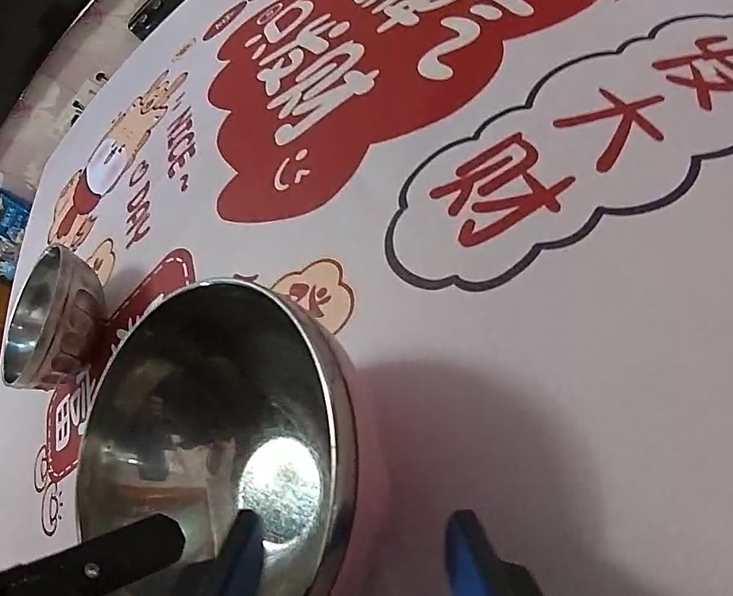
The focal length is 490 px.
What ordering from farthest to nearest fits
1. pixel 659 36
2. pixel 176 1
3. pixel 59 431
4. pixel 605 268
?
pixel 176 1, pixel 59 431, pixel 659 36, pixel 605 268

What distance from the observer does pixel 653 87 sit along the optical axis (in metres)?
0.163

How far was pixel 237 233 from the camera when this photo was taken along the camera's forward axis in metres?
0.266

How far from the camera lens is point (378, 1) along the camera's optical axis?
11.87 inches

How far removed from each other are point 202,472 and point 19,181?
8.080ft

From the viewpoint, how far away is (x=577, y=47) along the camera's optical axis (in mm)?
192

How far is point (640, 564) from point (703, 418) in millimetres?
45

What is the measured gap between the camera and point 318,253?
0.221 metres

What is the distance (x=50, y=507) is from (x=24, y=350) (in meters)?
0.124

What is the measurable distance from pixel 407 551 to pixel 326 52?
301 millimetres

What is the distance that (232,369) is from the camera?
15.7 cm

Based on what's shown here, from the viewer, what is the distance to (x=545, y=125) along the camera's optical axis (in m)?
0.184

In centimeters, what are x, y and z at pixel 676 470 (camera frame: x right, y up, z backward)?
(8.8, -4.4, -11.0)

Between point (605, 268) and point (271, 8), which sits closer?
point (605, 268)

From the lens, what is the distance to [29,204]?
1.971 metres

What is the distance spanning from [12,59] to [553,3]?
7.007 feet

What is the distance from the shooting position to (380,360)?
180 millimetres

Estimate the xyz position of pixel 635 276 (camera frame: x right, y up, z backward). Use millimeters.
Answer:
(86, 10, -141)

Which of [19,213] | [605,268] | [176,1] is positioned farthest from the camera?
[19,213]

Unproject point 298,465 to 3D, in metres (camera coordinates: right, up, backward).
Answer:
(-0.023, -0.055, -0.153)

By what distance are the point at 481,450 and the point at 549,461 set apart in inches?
0.89

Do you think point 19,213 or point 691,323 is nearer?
point 691,323

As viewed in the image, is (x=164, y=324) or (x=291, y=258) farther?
(x=291, y=258)
